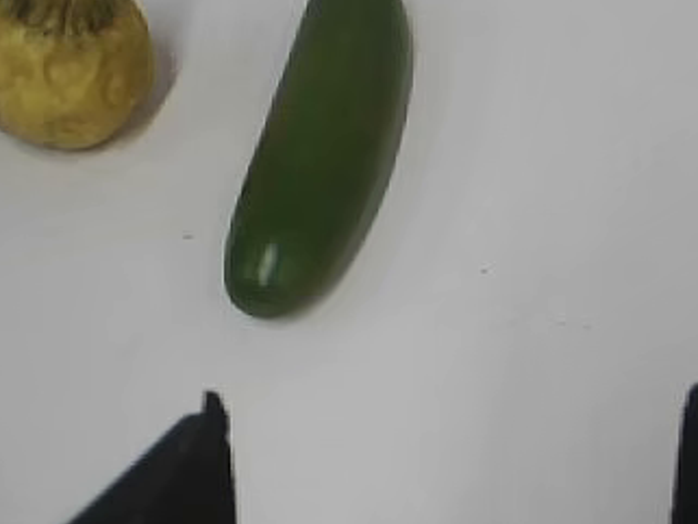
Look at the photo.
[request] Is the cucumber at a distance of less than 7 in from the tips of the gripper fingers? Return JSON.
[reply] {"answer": false}
